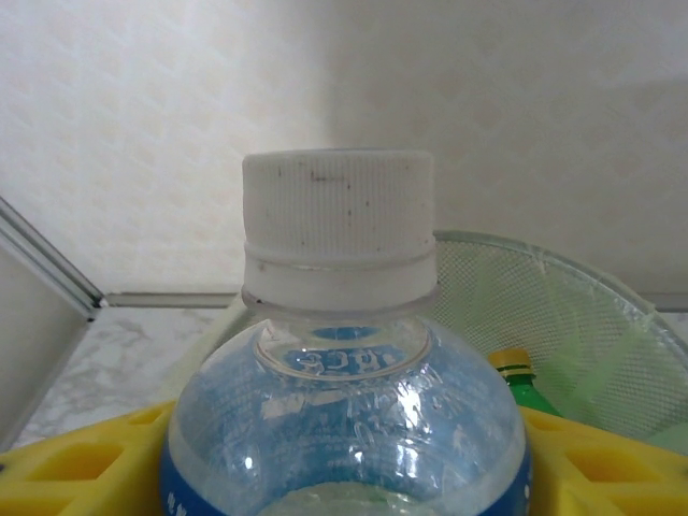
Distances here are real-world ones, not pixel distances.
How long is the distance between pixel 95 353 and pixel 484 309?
628mm

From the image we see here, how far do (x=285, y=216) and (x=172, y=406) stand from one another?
0.049m

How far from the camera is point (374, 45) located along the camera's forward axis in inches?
14.00

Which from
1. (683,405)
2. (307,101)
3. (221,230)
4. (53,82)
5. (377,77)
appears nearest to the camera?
(683,405)

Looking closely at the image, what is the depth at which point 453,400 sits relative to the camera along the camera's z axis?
68mm

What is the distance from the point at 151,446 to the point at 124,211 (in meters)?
0.596

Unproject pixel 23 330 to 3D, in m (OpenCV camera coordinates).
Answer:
(-0.521, 0.112, 0.681)

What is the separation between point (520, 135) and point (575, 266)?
207 millimetres

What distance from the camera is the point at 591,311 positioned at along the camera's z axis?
0.232 meters

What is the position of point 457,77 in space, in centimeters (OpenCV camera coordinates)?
(9.9, -15.9, 36.5)

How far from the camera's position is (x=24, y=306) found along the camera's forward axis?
0.685m

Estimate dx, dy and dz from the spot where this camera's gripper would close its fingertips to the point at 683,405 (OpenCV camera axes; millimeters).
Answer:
(150, 28, 93)

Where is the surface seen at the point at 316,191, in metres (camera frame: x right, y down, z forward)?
(-0.004, -0.010, 0.063)

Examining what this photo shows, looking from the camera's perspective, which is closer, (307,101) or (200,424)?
(200,424)

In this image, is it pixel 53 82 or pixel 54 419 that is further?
pixel 54 419

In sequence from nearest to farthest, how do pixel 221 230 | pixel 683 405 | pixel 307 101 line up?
pixel 683 405
pixel 307 101
pixel 221 230

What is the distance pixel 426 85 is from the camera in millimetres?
375

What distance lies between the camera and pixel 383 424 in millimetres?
62

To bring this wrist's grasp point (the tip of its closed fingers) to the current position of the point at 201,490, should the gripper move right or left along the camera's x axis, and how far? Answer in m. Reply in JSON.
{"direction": "left", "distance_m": 0.021}

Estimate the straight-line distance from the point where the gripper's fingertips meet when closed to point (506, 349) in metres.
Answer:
0.248

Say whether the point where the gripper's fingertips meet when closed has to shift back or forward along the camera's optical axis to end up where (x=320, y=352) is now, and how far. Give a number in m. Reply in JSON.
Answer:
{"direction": "back", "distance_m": 0.024}

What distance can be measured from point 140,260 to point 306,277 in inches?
27.21

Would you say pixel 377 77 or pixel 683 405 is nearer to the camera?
pixel 683 405

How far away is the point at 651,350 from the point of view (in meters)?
0.202

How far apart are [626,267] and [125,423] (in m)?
0.570

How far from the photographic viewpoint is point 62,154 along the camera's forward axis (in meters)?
0.522

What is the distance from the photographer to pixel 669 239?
1.507ft
